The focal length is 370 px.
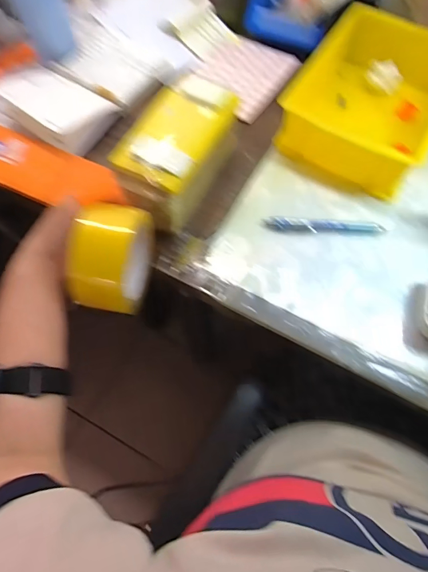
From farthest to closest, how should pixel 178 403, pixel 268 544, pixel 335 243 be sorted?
1. pixel 178 403
2. pixel 335 243
3. pixel 268 544

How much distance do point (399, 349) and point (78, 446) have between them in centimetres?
87.2

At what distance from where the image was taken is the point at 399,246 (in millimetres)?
447

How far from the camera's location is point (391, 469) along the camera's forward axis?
0.361 m

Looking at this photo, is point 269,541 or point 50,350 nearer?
point 269,541

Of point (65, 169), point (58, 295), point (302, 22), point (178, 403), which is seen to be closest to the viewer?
point (58, 295)

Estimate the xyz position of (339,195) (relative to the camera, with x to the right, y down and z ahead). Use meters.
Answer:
(0.157, -0.114, 0.467)

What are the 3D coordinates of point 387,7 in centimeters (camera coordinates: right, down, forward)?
(26.0, -41.7, 55.8)

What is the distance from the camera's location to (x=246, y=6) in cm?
56.6

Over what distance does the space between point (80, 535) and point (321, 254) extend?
1.153 ft

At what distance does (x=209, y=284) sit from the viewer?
0.426 m

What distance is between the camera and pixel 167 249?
17.35 inches

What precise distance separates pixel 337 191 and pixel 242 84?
233mm

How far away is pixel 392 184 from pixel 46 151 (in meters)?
0.453

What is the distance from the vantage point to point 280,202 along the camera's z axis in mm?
469

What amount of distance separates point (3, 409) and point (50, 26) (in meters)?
0.531

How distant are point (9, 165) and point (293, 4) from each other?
1.582 ft

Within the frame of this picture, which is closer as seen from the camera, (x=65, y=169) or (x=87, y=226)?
(x=87, y=226)

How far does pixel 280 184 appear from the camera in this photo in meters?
0.479

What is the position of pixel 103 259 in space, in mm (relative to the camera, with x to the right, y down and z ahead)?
(-99, -24, 334)

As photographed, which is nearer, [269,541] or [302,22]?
[269,541]

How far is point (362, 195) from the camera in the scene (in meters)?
0.466

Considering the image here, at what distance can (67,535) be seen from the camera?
216 mm
